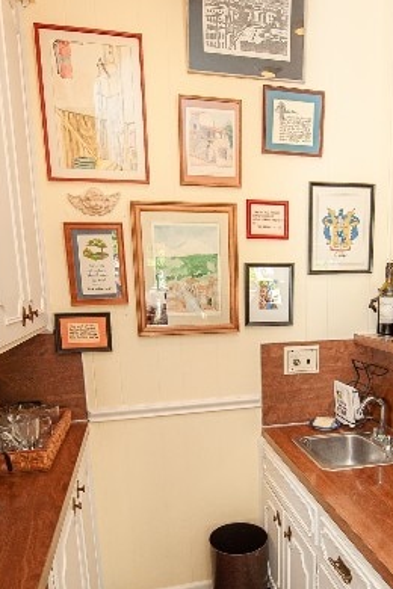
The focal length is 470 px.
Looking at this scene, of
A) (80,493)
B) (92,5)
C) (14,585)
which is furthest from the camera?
(92,5)

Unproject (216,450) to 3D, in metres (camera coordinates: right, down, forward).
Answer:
(0.10, 0.76, 2.13)

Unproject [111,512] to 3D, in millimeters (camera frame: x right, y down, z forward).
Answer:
(-389, 1016, 2061)

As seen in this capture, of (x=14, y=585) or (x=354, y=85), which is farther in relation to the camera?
(x=354, y=85)

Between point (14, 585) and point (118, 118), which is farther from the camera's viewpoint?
point (118, 118)

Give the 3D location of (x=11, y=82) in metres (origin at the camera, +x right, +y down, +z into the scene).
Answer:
(-0.56, -0.63, 1.68)

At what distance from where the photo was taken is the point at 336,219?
2162mm

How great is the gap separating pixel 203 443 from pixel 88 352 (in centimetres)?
66

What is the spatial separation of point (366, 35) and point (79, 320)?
1743 mm

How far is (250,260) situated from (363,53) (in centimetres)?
102

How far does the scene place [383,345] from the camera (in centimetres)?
184

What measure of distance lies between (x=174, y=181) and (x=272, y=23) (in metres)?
0.76

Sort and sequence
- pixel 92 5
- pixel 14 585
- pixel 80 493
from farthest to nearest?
pixel 92 5
pixel 80 493
pixel 14 585

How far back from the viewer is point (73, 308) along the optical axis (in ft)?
6.64

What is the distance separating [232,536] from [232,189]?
161 centimetres

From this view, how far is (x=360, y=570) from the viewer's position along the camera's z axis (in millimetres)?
1103

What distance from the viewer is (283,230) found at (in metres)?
2.13

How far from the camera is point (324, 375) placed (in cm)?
219

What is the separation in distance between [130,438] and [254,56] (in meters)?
1.70

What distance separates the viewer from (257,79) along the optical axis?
2115mm

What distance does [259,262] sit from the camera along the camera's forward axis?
212 cm

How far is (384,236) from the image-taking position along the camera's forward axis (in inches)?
85.7

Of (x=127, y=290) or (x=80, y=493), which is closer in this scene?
(x=80, y=493)
